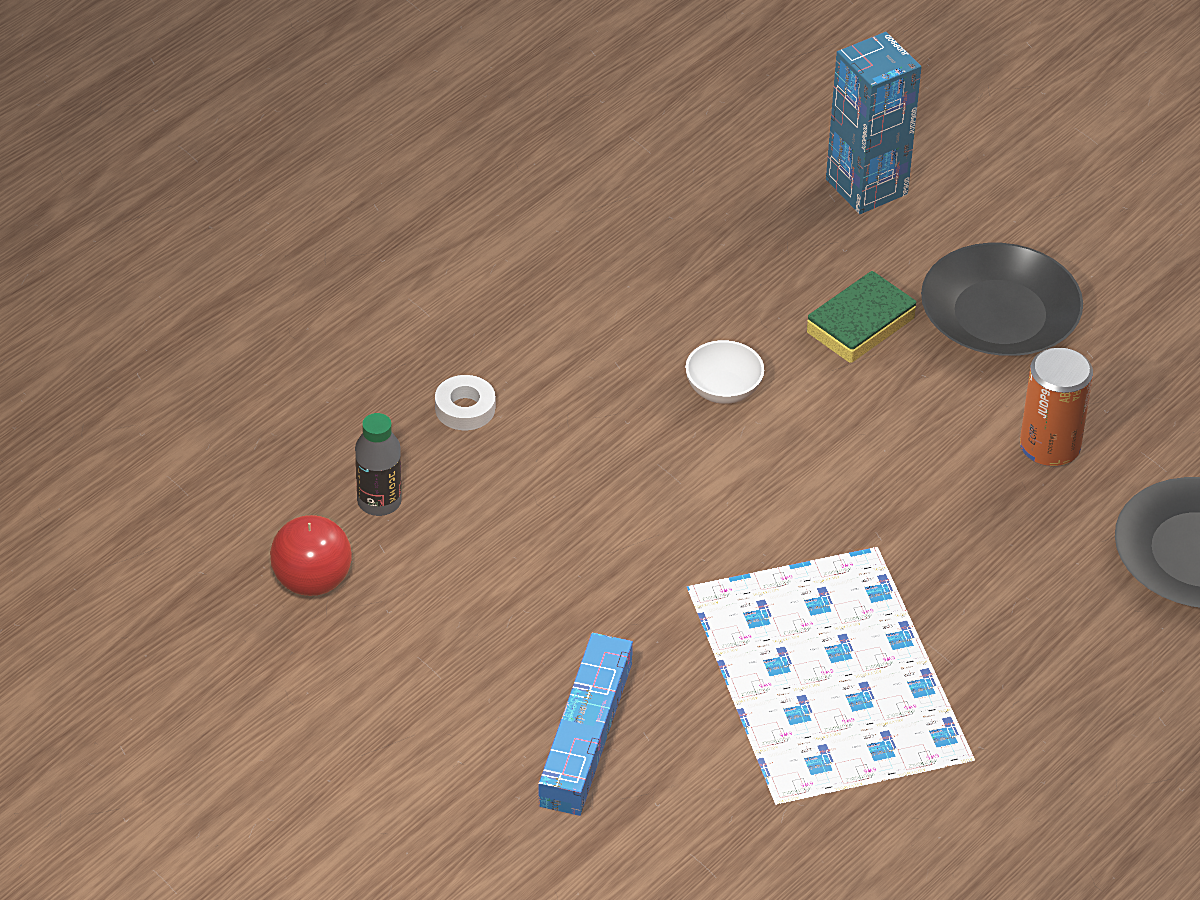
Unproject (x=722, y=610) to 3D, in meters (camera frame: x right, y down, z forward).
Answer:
(0.127, 0.166, 3.948)

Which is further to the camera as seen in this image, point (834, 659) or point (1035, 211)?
point (1035, 211)

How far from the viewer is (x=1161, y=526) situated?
403.6cm

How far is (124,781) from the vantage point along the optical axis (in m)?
3.78

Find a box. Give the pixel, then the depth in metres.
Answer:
(585, 724), 3.791 metres

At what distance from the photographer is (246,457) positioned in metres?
4.08

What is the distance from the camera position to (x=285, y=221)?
14.226 feet

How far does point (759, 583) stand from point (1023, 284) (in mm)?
544

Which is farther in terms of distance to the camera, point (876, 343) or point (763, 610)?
point (876, 343)

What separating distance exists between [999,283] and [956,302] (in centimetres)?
5.9

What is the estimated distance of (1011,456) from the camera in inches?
161.68

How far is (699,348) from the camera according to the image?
13.667 feet

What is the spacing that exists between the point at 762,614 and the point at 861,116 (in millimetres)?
644

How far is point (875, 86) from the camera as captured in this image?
13.861ft

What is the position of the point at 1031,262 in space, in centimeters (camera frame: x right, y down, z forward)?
(48.4, -21.0, 428.9)

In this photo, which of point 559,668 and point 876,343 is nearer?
point 559,668

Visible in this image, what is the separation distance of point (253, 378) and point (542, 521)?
0.38 m

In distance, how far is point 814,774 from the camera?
3802mm
